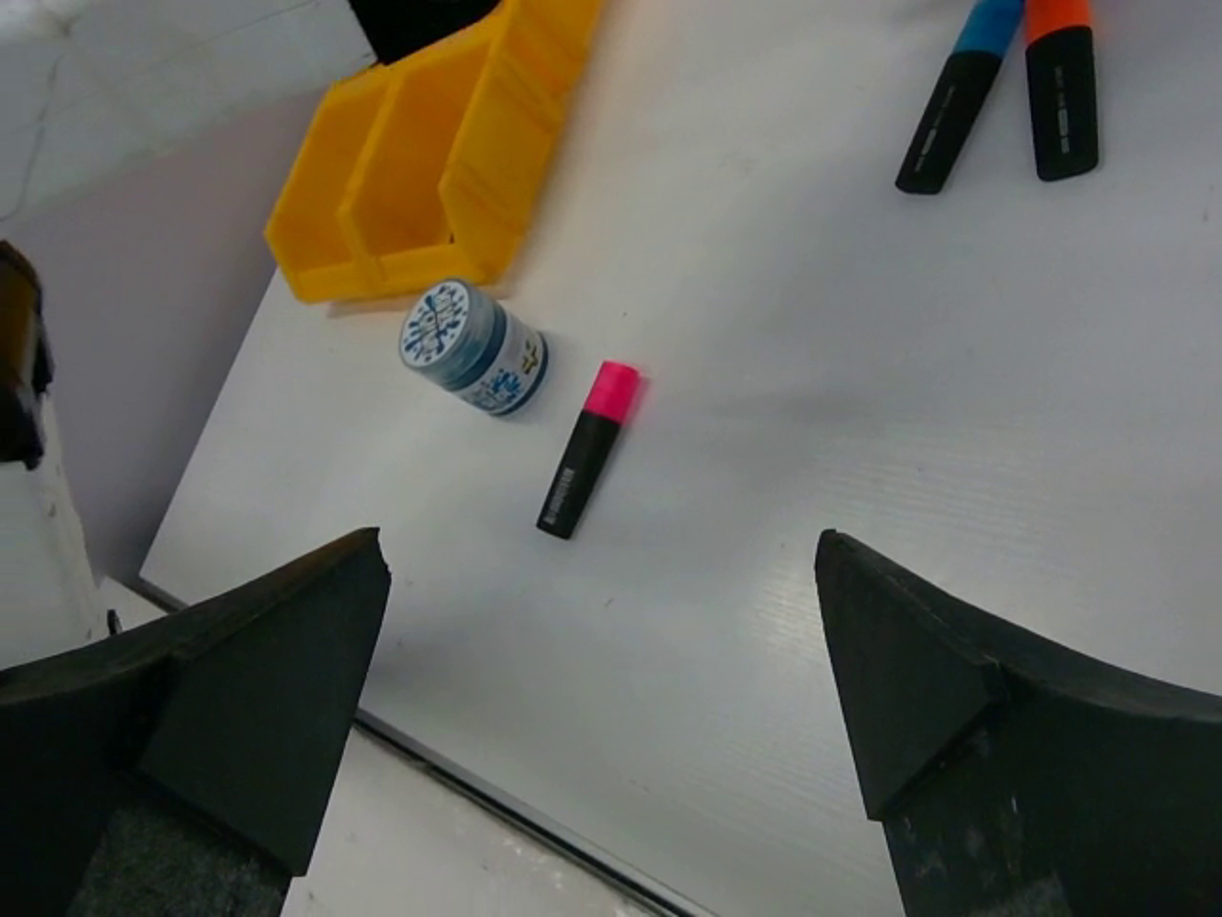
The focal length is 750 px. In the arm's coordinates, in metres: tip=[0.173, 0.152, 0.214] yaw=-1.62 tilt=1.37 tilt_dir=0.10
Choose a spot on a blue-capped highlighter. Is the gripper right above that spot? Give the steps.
Blue-capped highlighter: at (974, 65)
Where the gripper would land: (908, 682)
Offset right in the picture ≈ 0.081 m
Offset up in the picture ≈ 0.284 m
Picture right, in the arm's axes = (cos(yaw), sin(yaw)) = (cos(-1.62), sin(-1.62)) = (-0.049, -0.999)
Picture up, in the arm's axes = (-sin(yaw), cos(yaw)) = (0.999, -0.049)
Move = offset right × picture right + offset up × picture up = 0.081 × (-0.049, -0.999) + 0.284 × (0.999, -0.049) = (0.280, -0.095) m
New position = tip + move = (0.173, 0.152) + (0.280, -0.095) = (0.453, 0.057) m
Length of the move = √(0.280² + (-0.095)²) = 0.296 m
Lined up (within 0.02 m)? 0.296 ≥ 0.02, so no
